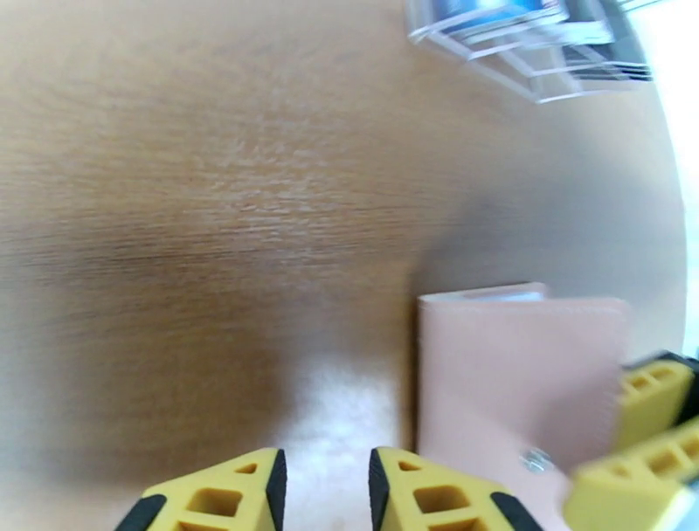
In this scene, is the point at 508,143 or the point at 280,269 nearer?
the point at 280,269

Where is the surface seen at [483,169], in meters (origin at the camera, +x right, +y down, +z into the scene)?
(0.064, -0.045, 0.143)

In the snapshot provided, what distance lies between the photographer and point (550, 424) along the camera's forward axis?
0.08 m

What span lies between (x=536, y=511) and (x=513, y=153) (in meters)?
0.15

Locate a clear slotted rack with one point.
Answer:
(525, 48)

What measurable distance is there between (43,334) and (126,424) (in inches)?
1.52

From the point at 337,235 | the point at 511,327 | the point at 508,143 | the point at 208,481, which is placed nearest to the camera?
the point at 208,481

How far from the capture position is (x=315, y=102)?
11.5 cm

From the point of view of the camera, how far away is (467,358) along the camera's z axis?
110 millimetres

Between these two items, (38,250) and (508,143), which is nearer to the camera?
(38,250)

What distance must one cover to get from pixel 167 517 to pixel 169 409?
0.161 ft

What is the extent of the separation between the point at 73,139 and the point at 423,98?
129mm

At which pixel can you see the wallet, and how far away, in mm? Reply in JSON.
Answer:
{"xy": [515, 367], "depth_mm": 95}

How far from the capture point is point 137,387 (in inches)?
3.75

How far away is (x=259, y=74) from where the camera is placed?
0.11 metres

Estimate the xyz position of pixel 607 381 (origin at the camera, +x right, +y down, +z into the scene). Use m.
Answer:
(0.070, 0.027, 0.069)

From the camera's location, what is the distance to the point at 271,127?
11.0 centimetres

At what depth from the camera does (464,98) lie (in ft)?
0.46

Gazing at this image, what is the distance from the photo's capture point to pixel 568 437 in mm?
78
